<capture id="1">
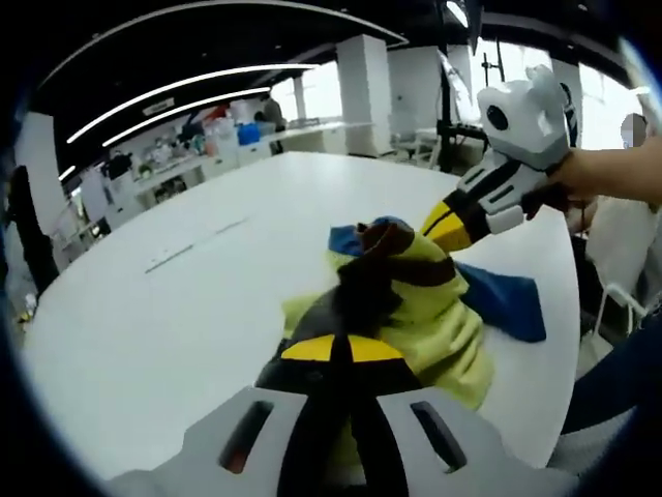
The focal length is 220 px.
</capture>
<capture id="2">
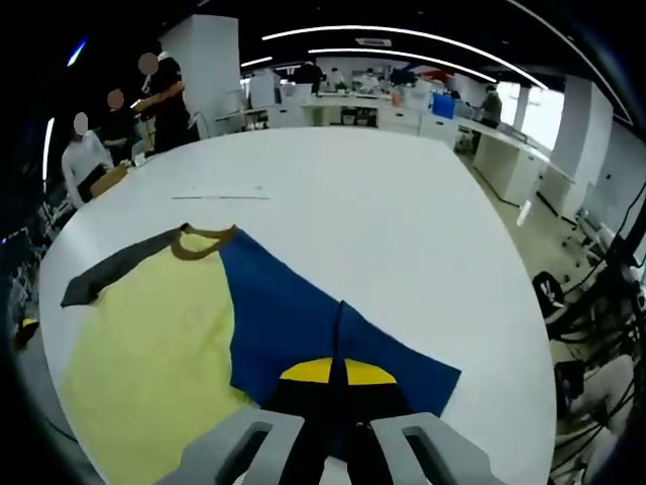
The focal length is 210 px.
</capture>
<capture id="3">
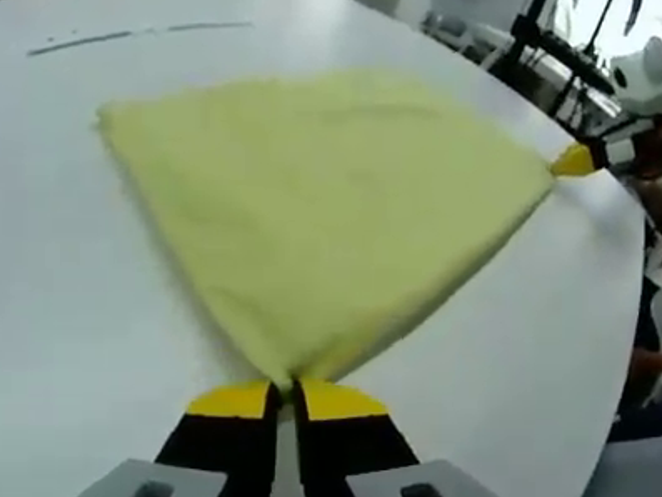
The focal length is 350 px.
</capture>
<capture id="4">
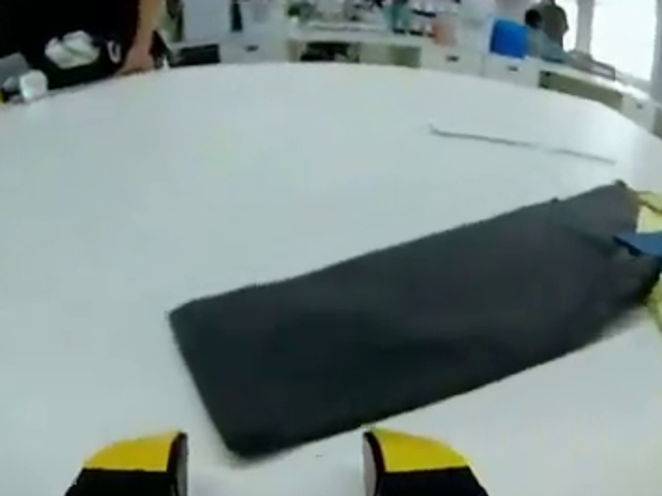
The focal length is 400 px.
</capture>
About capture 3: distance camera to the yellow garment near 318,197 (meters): 0.20
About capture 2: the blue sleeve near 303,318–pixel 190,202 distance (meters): 0.39
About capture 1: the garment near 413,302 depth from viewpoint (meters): 0.16
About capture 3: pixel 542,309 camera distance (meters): 0.20
